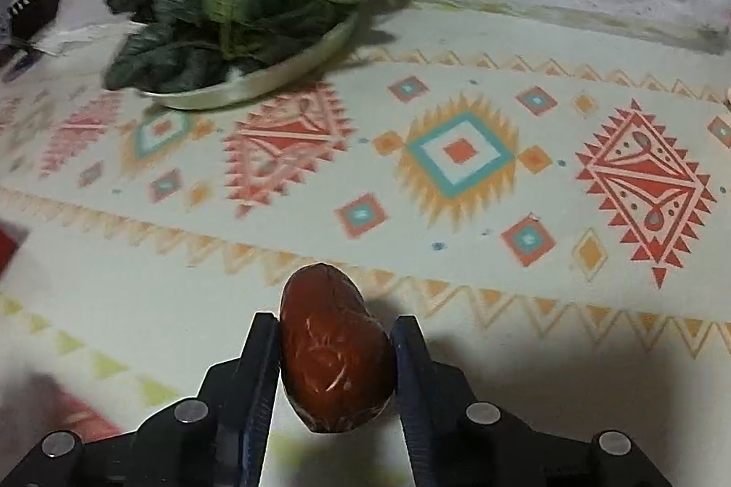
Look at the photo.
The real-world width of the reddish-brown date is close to 3 cm.
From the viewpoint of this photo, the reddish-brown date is 10 cm away.
